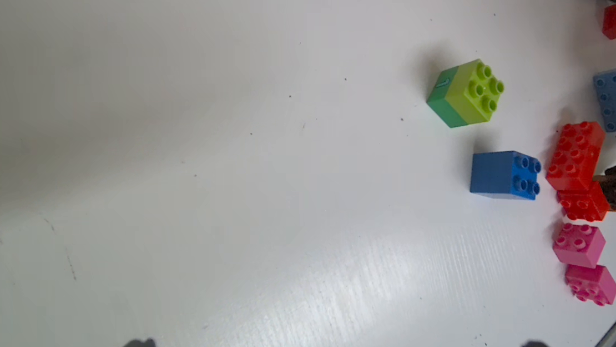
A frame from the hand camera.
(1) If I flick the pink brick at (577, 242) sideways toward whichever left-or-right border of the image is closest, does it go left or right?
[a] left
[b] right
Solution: b
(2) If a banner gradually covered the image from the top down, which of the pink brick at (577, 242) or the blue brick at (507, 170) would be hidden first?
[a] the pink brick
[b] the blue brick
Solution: b
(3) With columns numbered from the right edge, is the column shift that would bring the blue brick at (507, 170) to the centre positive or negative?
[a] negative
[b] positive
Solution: b
